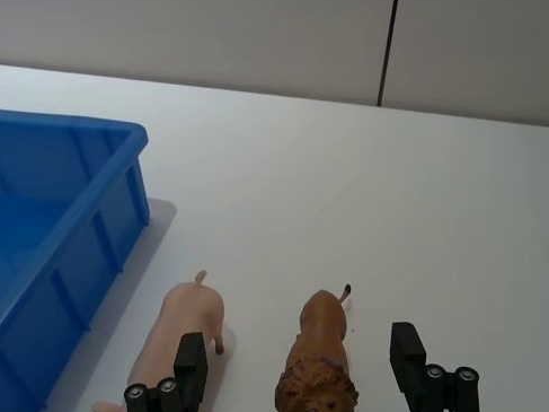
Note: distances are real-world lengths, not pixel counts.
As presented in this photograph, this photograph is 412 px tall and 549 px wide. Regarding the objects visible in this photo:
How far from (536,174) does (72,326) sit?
367 mm

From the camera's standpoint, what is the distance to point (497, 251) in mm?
301

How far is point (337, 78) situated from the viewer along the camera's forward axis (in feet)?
1.535

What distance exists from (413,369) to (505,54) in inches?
14.51

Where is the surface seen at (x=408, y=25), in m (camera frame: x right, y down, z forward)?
(0.126, -0.169, 0.420)

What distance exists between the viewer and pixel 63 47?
1.716 feet

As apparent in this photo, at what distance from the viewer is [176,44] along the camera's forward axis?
48.9 centimetres

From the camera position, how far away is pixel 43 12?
0.503 m

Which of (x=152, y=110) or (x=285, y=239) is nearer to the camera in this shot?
(x=285, y=239)

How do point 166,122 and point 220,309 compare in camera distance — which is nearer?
point 220,309

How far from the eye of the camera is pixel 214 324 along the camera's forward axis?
0.217m

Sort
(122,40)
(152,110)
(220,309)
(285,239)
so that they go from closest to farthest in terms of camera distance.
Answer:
1. (220,309)
2. (285,239)
3. (152,110)
4. (122,40)

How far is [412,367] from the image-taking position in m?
0.150

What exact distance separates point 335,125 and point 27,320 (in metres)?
0.320

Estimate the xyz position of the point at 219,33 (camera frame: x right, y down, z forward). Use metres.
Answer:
(-0.057, -0.179, 0.469)

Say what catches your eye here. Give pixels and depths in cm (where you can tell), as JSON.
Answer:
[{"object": "box", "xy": [40, 137], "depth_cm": 30.7}, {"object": "pig", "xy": [170, 362]}]

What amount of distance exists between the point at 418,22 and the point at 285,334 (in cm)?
32.0

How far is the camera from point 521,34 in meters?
0.399
